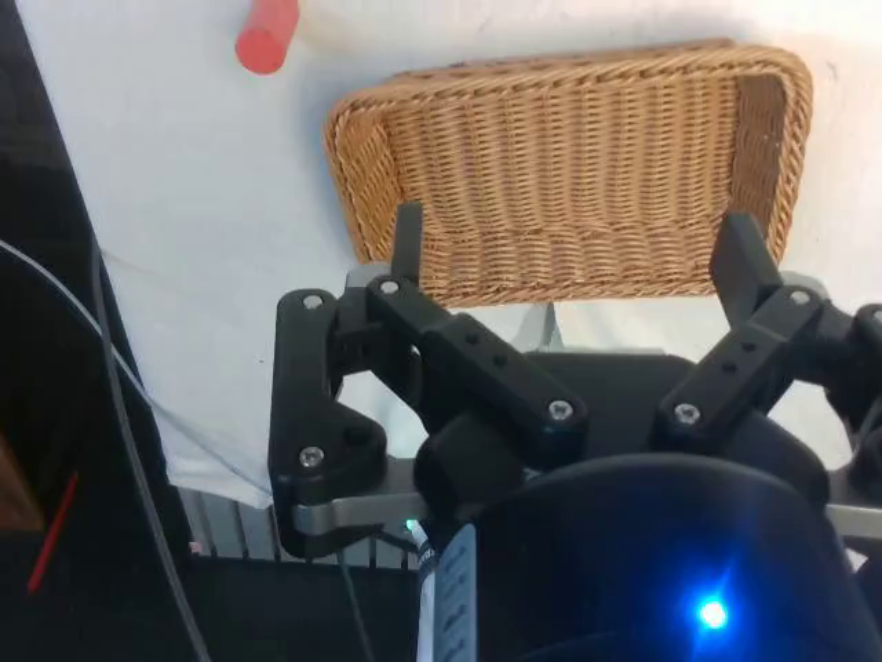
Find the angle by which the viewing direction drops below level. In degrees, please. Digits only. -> 44
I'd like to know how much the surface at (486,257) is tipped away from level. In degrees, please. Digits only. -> 42
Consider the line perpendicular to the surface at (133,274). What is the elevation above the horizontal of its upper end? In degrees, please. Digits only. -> 90
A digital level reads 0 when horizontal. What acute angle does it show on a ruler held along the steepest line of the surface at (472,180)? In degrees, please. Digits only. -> 2
